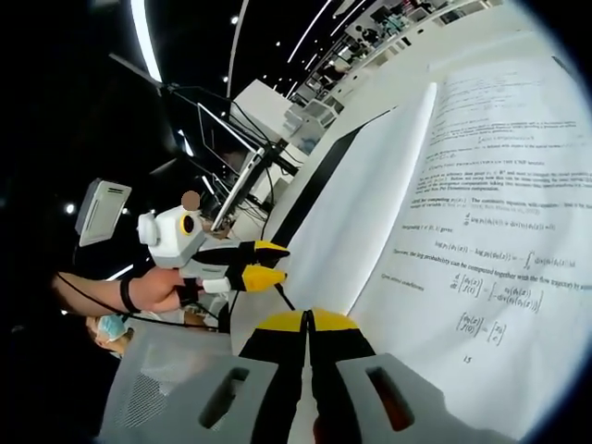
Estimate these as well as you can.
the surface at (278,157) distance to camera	67.1 cm
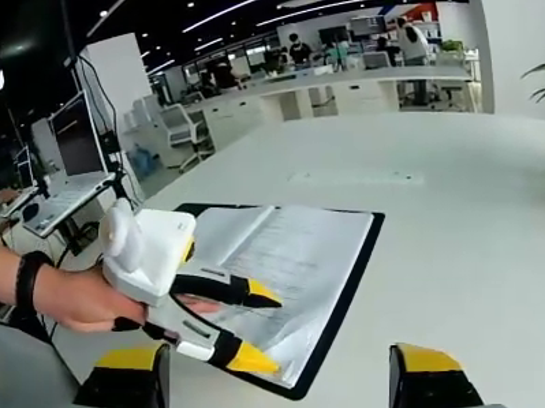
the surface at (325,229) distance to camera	43.3 cm
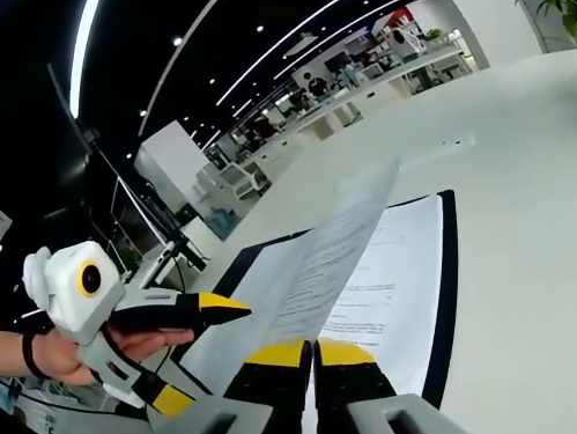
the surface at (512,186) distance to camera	18.4 cm
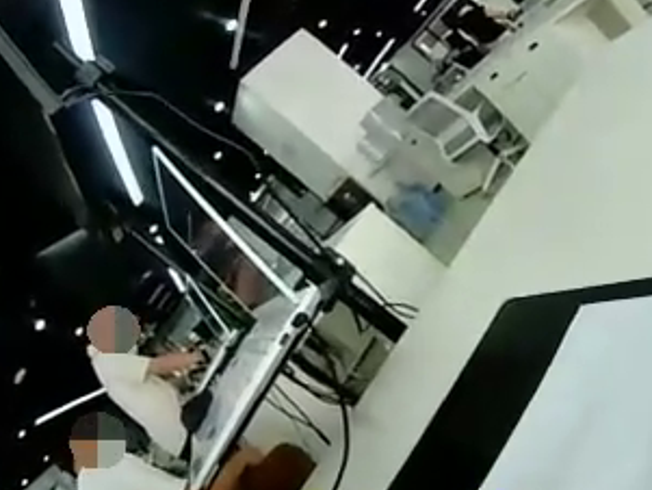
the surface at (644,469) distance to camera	14.9 cm
